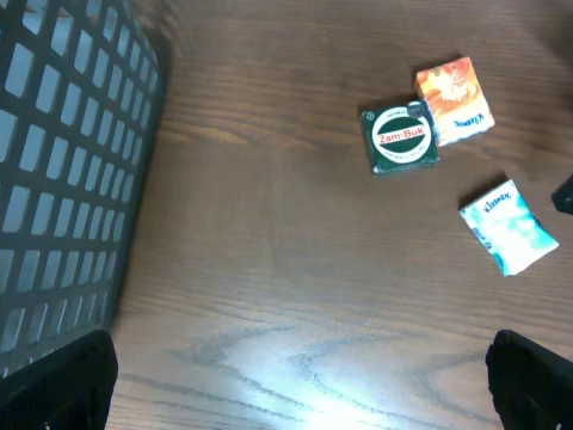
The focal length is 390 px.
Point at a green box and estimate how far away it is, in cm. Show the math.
Position in the image: (396, 127)
Opposite edges: (367, 144), (435, 131)
Size in the image = sqrt((435 - 367)^2 + (144 - 131)^2) = 69 px
Physical size ≈ 6.6 cm
Distance = focal length * physical size / size in the image = 390 * 6.6 / 69 = 37.3 cm
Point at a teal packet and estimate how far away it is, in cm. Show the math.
Position in the image: (498, 215)
Opposite edges: (485, 195), (533, 262)
Size in the image = sqrt((533 - 485)^2 + (262 - 195)^2) = 82 px
Physical size ≈ 7.4 cm
Distance = focal length * physical size / size in the image = 390 * 7.4 / 82 = 35.2 cm
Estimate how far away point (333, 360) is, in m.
0.375
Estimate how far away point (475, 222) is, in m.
0.364
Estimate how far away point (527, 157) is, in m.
0.385
